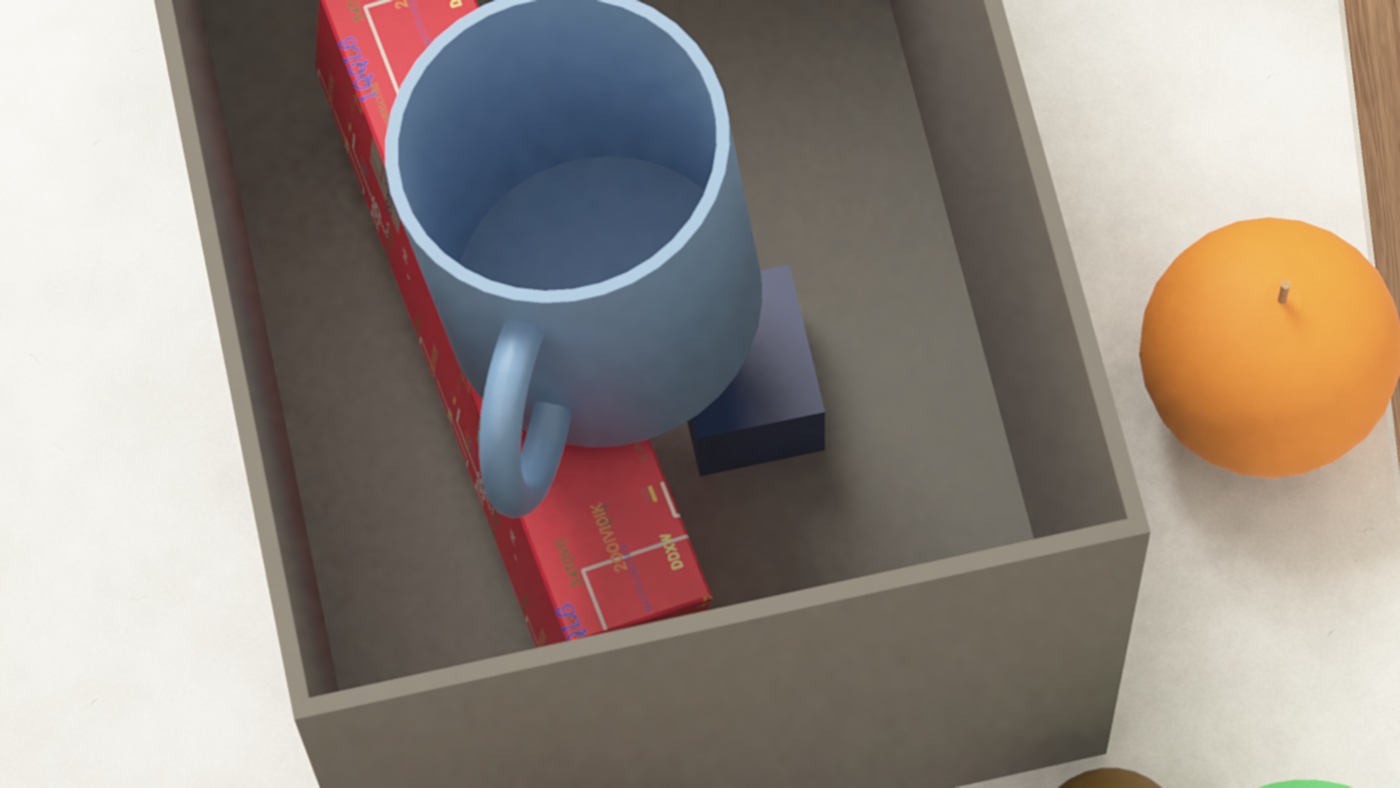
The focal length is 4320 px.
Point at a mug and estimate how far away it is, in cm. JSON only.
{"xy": [568, 201], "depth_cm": 112.6}
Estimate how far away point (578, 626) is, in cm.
109.7
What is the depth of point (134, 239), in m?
1.210
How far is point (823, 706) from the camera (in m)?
1.054
